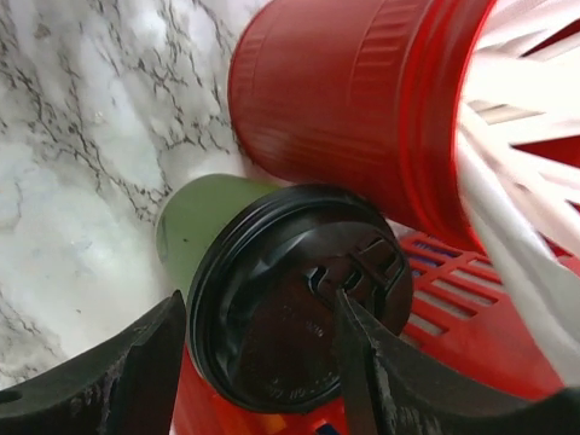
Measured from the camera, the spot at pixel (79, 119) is 22.0 centimeters away.
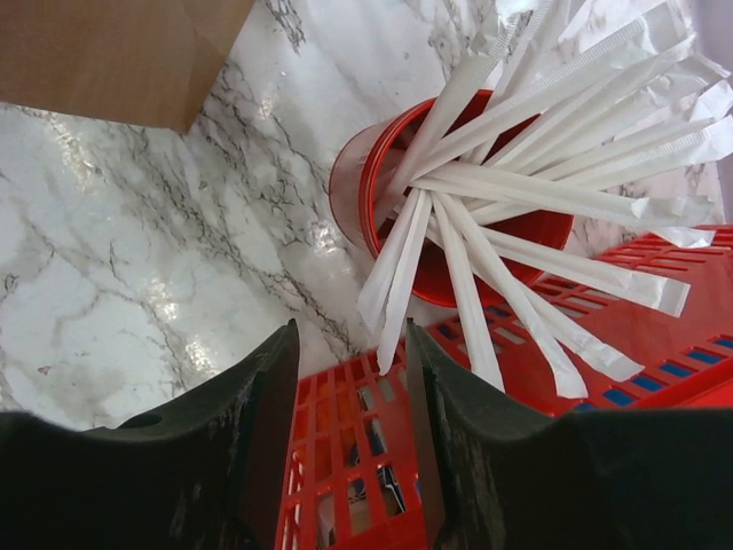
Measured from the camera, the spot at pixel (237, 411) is 8.3 centimeters away.
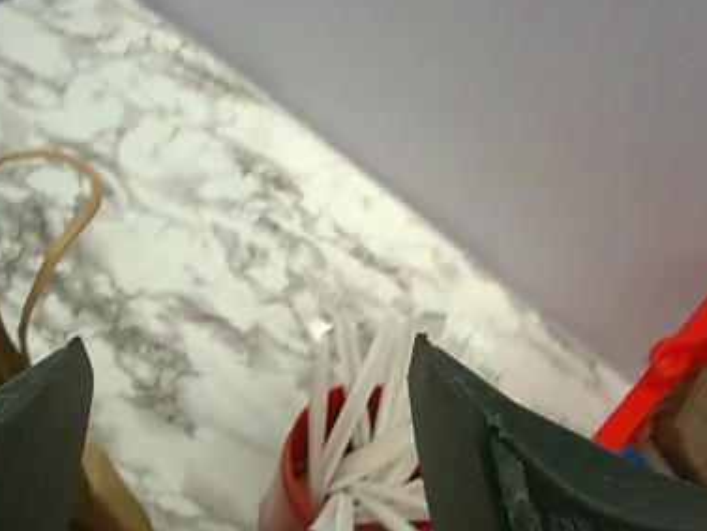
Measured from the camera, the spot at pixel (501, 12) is 59.6 centimeters away.
